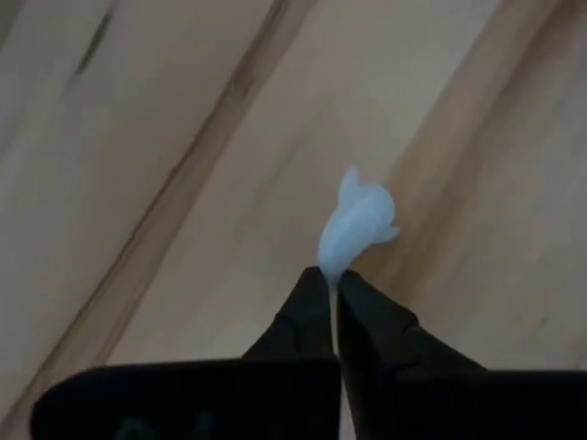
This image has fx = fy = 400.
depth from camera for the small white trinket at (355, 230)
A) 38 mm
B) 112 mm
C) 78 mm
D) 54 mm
B
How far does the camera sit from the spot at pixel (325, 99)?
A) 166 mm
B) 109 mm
B
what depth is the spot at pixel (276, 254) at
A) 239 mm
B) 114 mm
B
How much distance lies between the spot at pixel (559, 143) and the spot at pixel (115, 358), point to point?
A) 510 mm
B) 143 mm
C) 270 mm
B
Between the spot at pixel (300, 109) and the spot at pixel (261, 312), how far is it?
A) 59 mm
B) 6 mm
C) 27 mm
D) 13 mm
A
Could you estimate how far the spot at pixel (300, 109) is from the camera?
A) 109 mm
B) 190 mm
A
